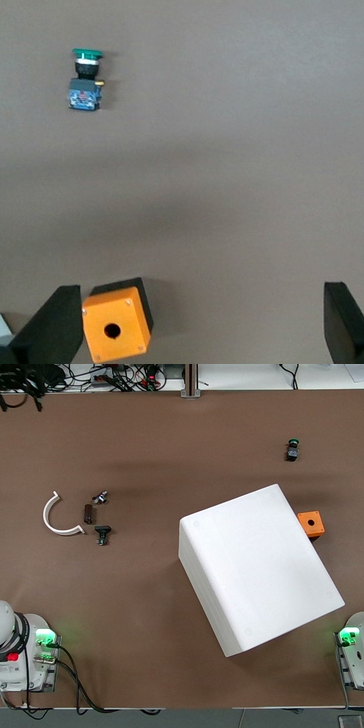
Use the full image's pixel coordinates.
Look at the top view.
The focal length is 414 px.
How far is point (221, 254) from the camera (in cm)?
58.7
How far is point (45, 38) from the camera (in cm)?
54.7
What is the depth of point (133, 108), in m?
0.56
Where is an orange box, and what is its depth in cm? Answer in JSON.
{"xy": [116, 320], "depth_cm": 53.4}
